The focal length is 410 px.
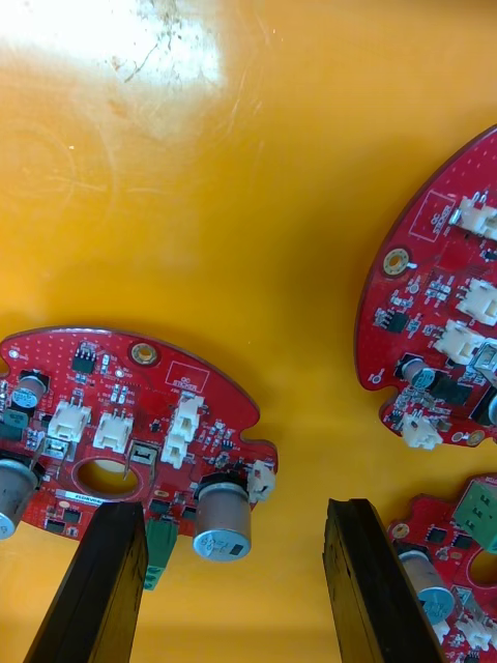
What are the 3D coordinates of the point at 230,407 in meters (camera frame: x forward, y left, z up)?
(0.112, 0.002, -0.024)

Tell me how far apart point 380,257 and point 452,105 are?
39mm

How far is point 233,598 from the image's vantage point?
0.16 m

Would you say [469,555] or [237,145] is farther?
[469,555]

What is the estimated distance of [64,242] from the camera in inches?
3.92

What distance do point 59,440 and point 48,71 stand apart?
9.1 cm

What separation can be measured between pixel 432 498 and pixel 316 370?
2.56 inches

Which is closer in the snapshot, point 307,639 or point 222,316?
point 222,316

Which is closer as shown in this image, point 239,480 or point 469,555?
point 239,480

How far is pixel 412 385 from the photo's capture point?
0.328 feet

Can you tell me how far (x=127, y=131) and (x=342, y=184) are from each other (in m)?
0.05

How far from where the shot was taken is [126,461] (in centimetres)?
11.7

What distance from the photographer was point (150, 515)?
127 mm

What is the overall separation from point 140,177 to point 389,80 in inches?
2.35

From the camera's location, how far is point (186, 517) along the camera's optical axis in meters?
0.13

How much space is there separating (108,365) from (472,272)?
0.300 ft

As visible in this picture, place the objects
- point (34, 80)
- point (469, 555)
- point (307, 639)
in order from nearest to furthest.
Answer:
point (34, 80), point (469, 555), point (307, 639)

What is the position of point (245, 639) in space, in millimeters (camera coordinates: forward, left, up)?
(169, -3, -134)

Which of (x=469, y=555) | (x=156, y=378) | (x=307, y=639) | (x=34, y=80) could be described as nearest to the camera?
(x=34, y=80)

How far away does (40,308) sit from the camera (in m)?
0.11

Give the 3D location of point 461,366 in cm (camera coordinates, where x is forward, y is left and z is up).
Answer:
(10.7, -5.9, -1.2)

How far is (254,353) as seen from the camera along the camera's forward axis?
0.373 feet

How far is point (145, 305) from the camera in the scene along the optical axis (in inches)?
4.20
